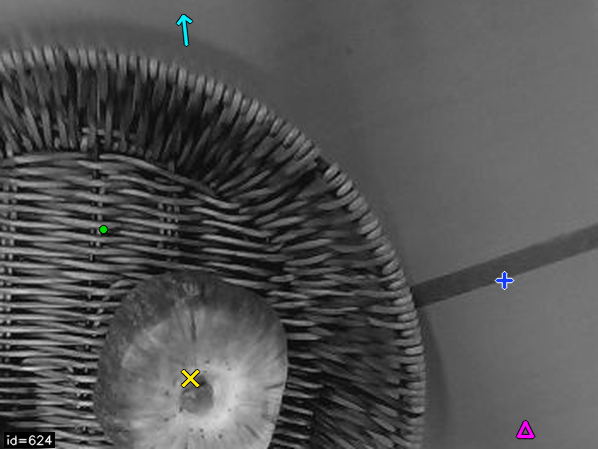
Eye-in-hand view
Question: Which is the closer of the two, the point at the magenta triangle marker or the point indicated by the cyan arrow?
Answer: The point indicated by the cyan arrow, it seems.

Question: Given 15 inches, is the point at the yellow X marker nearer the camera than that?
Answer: yes

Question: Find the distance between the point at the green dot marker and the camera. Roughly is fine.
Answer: Estimated at 12 inches.

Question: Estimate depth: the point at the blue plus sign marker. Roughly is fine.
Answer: It's roughly 13 inches from the lens.

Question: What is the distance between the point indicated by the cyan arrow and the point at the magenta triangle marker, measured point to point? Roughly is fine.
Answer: 9 inches

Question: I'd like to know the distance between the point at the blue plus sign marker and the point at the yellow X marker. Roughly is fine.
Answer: My estimate is 6 inches.

